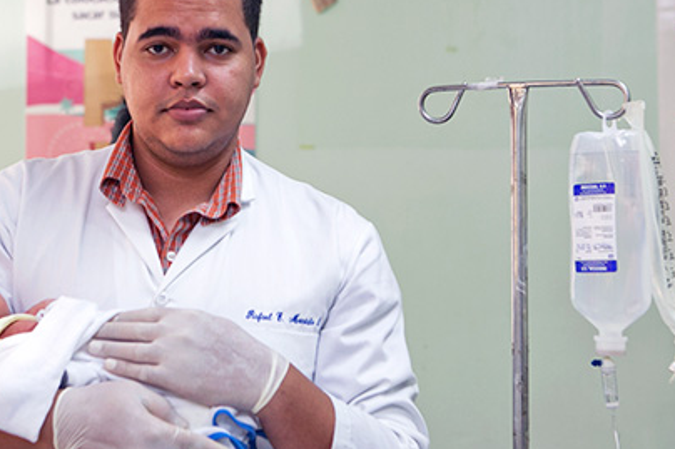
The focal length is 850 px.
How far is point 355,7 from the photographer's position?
2171 millimetres

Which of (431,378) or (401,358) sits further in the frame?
(431,378)

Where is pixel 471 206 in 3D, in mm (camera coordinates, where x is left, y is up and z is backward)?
(-335, 46, -2152)

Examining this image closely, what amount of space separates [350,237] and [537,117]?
1.00m

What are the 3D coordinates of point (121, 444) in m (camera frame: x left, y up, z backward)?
(0.25, -0.26, -0.98)

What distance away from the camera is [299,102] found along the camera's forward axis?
2186mm

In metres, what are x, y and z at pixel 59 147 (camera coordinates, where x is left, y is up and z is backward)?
(0.73, 0.20, -2.22)

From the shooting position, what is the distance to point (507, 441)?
83.7 inches

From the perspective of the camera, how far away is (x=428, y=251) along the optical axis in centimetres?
216

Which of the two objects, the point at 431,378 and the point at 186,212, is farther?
the point at 431,378

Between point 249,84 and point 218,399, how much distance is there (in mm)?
481

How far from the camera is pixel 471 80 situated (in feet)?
7.06

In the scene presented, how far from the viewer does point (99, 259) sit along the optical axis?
1.21m

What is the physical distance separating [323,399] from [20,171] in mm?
596

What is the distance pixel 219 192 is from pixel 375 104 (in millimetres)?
978

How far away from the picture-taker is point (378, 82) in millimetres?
2173

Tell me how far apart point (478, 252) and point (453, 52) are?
51 cm

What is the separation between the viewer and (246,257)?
1238 millimetres

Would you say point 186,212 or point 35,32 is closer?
point 186,212

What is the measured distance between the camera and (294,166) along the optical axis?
2.19m

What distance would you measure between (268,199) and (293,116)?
89 centimetres
